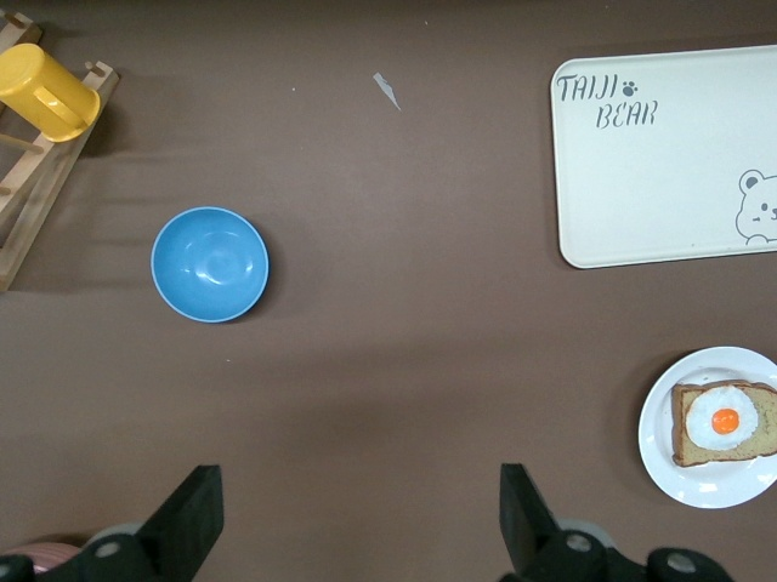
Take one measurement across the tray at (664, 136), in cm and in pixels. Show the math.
Actual size ≈ 26.5 cm
Opposite edges: (661, 54), (675, 260)
Size in pixels = √((675 - 661)² + (260 - 54)²) = 206 px
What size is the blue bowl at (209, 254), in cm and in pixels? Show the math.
Actual size ≈ 13.4 cm
Opposite edges: (151, 264), (268, 264)
Size in pixels = 268 - 151 = 117 px
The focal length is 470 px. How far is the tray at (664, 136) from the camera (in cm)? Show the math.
Depth = focal length · actual size / size in pixels = 470 · 26.5 / 206 = 60.5 cm
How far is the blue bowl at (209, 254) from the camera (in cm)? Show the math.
Depth = focal length · actual size / size in pixels = 470 · 13.4 / 117 = 53.8 cm
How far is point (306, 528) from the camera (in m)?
0.626
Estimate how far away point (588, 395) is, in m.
0.631
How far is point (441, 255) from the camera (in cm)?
60.6
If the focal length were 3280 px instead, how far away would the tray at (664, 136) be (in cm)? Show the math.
Depth = focal length · actual size / size in pixels = 3280 · 26.5 / 206 = 421.9 cm
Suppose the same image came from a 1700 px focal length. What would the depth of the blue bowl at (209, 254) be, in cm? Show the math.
Depth = focal length · actual size / size in pixels = 1700 · 13.4 / 117 = 194.7 cm
